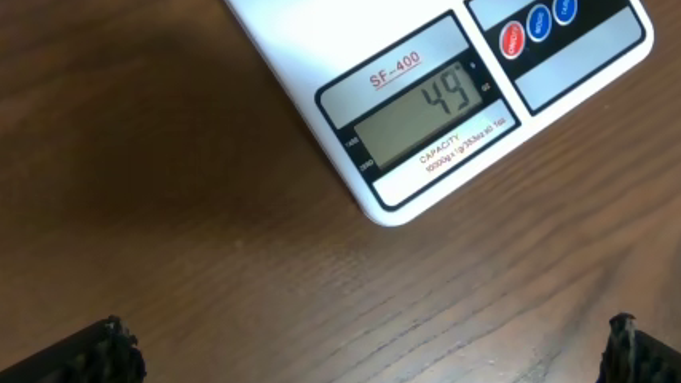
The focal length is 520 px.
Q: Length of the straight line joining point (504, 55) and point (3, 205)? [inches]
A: 8.0 inches or so.
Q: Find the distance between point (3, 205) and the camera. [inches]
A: It's roughly 8.0 inches from the lens.
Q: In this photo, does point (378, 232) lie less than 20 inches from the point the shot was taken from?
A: yes
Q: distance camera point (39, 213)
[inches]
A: It's about 8.0 inches away.
